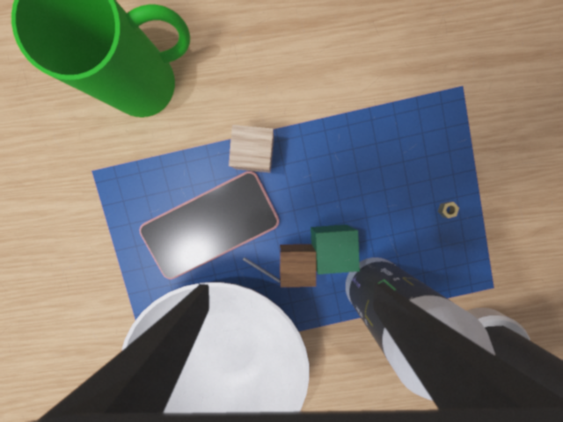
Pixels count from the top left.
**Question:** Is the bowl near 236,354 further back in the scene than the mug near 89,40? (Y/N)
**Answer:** Y.

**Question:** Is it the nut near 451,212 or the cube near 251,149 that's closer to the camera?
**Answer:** cube

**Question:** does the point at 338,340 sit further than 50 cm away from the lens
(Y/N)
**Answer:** N.

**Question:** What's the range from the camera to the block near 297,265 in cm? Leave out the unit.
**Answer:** 24.1

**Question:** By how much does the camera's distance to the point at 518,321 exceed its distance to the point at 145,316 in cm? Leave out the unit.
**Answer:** 5.6

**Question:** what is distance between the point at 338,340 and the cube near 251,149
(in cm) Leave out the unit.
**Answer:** 23.9

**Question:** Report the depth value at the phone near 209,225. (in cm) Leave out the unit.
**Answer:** 26.4

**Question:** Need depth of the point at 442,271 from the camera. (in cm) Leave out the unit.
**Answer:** 28.0

